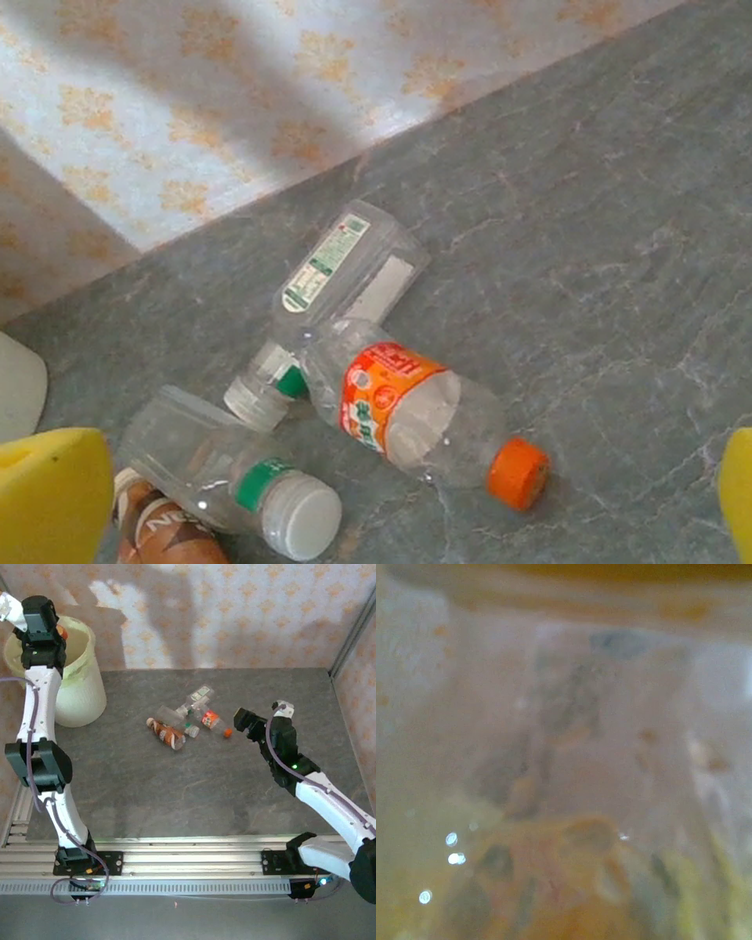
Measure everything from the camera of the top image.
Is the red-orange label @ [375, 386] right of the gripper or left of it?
left
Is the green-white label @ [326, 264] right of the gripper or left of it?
left
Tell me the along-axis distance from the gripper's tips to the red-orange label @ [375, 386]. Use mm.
approximately 189 mm
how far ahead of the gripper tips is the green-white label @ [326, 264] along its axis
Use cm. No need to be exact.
approximately 28 cm
